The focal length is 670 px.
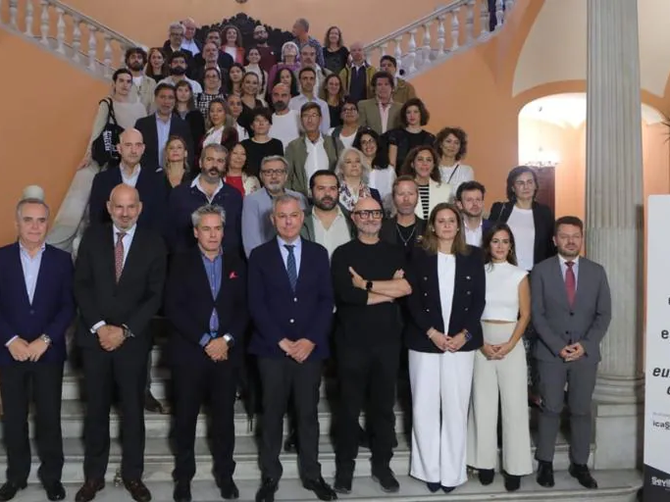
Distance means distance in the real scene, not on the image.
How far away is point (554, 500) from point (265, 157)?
112 inches

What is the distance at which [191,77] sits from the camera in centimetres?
691

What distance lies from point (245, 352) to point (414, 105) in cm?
267

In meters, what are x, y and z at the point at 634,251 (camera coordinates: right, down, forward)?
(1.95, 0.00, 4.60)

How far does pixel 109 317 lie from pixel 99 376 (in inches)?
12.8

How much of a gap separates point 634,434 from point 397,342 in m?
1.83

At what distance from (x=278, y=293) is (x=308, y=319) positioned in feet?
0.72

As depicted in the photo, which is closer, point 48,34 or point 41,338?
point 41,338

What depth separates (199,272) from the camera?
3.57 m

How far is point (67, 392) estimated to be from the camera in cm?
444

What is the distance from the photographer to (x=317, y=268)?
3647mm

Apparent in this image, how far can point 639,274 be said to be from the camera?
4.66m

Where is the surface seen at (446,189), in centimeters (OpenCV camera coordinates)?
(78, -43, 481)

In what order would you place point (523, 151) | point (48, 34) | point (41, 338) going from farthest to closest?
1. point (523, 151)
2. point (48, 34)
3. point (41, 338)

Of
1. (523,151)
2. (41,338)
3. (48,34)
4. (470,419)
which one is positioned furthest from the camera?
(523,151)

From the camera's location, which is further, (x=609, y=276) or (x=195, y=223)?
(x=609, y=276)

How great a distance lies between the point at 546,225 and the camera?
4548mm

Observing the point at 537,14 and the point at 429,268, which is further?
the point at 537,14

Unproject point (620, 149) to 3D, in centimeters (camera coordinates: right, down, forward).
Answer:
(188, -67, 462)

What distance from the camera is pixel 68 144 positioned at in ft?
26.9

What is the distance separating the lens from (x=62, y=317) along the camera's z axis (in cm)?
352

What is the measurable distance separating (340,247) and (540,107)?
8668 millimetres

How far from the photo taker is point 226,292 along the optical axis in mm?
3580
